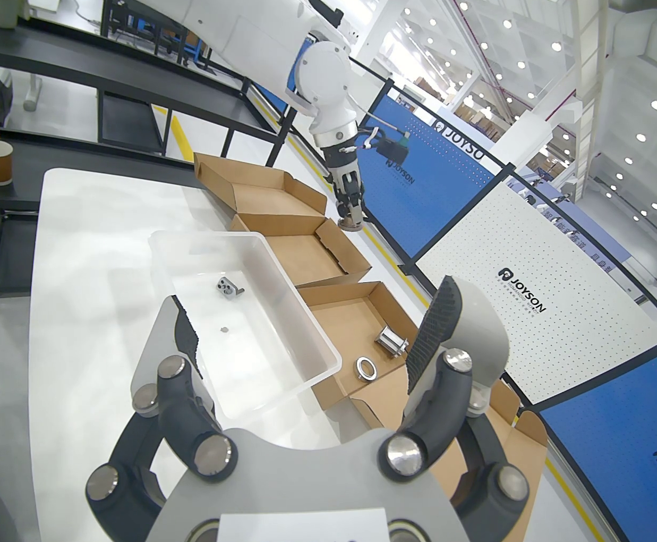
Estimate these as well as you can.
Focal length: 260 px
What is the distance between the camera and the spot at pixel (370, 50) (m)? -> 3.417 m
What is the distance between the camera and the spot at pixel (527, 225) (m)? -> 0.725 m
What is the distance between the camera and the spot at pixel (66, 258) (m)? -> 0.338 m
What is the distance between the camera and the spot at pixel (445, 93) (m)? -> 4.832 m
